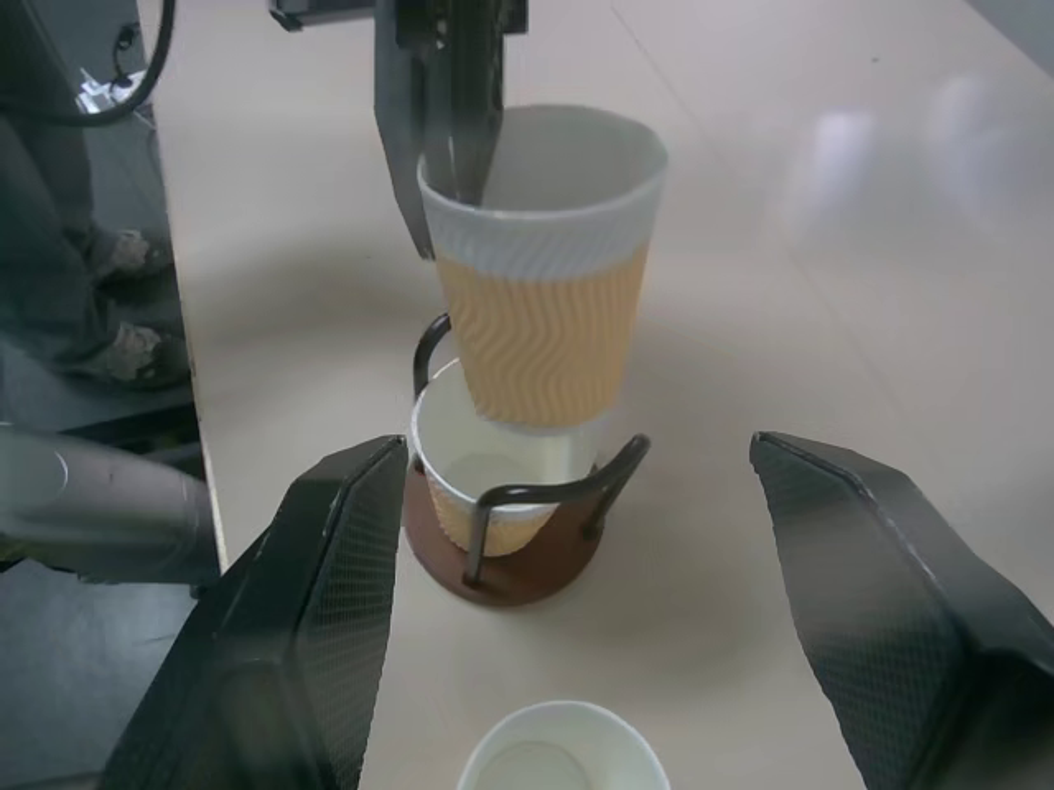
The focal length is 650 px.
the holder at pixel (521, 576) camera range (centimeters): 30.7
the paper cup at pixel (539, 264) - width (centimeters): 5.8
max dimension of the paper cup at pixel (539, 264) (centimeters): 9.8
